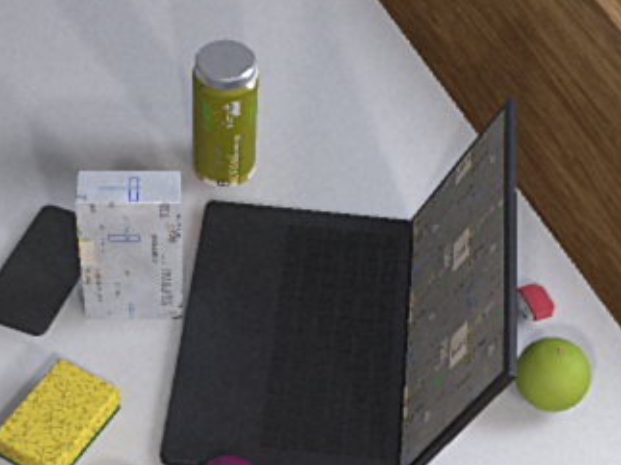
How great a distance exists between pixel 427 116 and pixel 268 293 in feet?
1.027

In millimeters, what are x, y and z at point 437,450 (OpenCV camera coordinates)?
(106, 183, 1273)

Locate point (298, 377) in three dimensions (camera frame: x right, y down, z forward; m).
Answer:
(-0.011, 0.133, 1.388)

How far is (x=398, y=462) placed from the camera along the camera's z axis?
1.330m

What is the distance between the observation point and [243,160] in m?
1.530

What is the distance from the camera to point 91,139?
1.594m

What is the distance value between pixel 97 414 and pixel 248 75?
0.358 metres

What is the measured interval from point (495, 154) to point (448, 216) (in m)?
0.086

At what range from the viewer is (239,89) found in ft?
4.781

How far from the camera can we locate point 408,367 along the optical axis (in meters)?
1.387

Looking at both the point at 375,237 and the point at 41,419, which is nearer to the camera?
the point at 41,419

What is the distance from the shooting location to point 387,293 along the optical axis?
4.795 feet

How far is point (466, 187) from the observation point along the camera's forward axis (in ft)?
4.633

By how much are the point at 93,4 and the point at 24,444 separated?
2.040 feet

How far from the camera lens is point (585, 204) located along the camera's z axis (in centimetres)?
172.2
